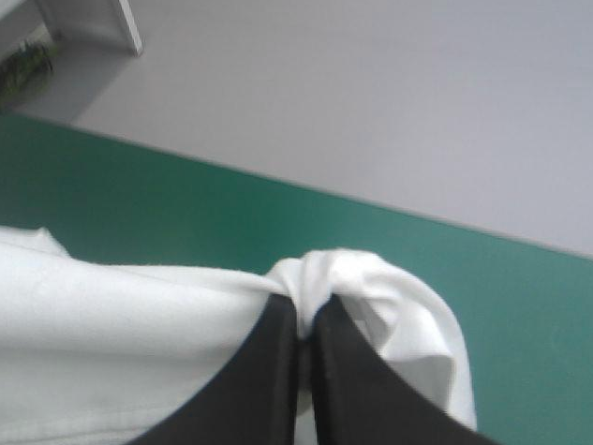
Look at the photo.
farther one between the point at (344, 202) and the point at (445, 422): The point at (344, 202).
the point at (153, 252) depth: 25 inches.
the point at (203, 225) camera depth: 26 inches.
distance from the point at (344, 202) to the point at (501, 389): 12 inches.
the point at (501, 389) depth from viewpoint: 21 inches.
